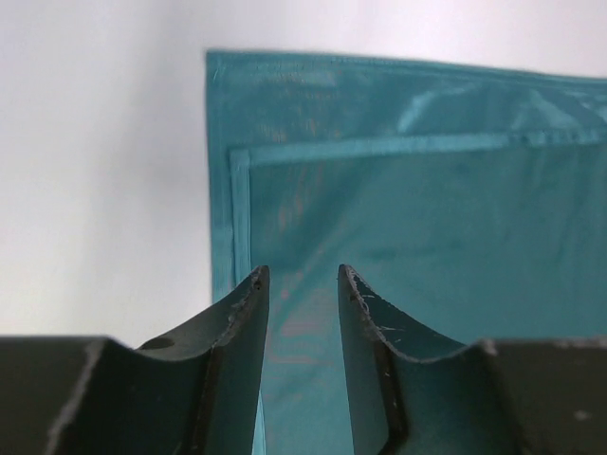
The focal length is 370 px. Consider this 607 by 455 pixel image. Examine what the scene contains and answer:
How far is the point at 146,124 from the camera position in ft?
0.585

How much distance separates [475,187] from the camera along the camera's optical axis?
0.224m

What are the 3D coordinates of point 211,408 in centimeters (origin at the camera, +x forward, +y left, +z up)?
(6.2, 1.6, -3.0)

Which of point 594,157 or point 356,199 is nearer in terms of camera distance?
point 356,199

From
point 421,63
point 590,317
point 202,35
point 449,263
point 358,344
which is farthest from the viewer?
point 590,317

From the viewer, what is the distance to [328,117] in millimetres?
196

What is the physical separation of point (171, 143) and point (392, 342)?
152 millimetres

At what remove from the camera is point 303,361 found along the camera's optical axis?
22.0 cm

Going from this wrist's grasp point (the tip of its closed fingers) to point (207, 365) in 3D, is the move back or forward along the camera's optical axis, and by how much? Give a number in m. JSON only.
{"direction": "back", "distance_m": 0.089}

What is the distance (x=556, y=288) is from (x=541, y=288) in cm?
1.3

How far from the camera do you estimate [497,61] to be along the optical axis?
212 mm

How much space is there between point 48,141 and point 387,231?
0.585 feet

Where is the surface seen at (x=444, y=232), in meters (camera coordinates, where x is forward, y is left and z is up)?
(0.225, -0.084, -0.001)

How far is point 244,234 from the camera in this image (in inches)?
7.78

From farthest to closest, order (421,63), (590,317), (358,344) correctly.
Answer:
1. (590,317)
2. (421,63)
3. (358,344)

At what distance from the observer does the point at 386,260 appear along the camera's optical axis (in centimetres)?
21.9

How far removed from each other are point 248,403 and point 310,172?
12.9 cm

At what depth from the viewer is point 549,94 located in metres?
0.223

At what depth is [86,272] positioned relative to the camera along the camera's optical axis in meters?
0.185

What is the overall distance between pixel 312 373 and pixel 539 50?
0.234 m

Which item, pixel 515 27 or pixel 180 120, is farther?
pixel 515 27

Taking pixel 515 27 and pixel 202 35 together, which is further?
pixel 515 27

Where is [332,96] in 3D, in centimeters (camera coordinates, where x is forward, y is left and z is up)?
(19.5, -1.3, 7.1)

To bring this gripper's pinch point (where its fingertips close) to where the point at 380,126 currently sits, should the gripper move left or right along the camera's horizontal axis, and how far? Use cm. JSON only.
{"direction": "right", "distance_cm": 4.3}

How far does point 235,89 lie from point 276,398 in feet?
0.575

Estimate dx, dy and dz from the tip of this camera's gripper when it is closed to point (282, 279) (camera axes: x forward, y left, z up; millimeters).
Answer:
(57, 12, -9)

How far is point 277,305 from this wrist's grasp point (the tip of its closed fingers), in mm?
66
